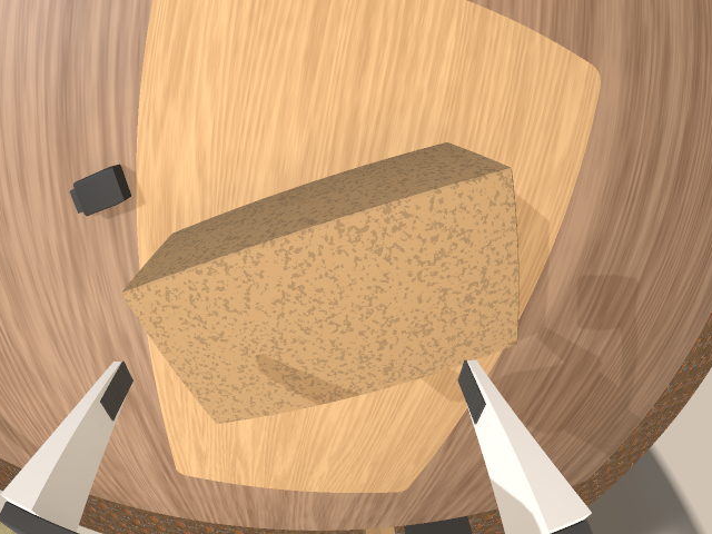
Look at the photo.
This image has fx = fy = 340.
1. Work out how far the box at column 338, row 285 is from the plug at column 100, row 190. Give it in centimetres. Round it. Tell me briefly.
Estimated: 13 cm.
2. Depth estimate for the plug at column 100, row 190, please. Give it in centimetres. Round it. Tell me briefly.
Around 14 cm.
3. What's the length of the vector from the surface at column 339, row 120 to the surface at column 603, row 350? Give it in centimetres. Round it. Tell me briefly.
It's about 30 cm.
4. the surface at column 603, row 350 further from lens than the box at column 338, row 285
yes
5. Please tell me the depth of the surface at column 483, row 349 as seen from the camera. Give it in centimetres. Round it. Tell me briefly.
Depth: 14 cm.
